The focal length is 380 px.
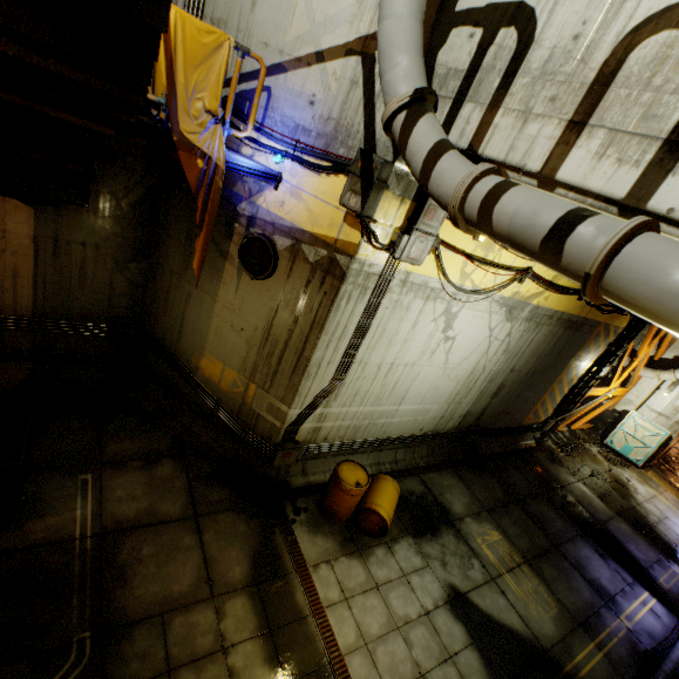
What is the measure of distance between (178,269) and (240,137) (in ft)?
9.44

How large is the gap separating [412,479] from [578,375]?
787 centimetres

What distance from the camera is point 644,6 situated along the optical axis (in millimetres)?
2993

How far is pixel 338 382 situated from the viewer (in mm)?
7661

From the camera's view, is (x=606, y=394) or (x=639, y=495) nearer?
(x=639, y=495)

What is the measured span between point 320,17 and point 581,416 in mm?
19561

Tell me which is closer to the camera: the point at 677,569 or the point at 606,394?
the point at 677,569

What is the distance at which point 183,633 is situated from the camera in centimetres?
546

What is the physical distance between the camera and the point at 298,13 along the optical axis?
5.58 m

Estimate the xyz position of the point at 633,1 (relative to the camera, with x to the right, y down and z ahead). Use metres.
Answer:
(2.38, -2.72, 3.06)

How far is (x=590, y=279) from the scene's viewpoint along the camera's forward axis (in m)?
2.57

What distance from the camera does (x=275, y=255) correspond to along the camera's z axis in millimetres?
6698

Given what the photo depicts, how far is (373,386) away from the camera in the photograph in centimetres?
832

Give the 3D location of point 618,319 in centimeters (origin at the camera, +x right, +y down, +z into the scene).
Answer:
(924, -65, 1217)

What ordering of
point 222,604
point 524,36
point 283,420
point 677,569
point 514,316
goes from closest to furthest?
point 524,36 < point 222,604 < point 283,420 < point 514,316 < point 677,569

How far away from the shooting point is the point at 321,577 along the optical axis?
693 cm

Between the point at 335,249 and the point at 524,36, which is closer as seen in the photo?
the point at 524,36

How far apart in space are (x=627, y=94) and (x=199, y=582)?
8179 millimetres

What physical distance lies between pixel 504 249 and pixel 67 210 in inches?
329

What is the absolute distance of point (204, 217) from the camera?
19.9 ft

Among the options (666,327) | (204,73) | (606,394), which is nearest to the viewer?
(666,327)

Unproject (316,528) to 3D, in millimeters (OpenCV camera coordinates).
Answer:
(-482, 3985, 7788)

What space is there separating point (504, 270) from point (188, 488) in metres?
7.89
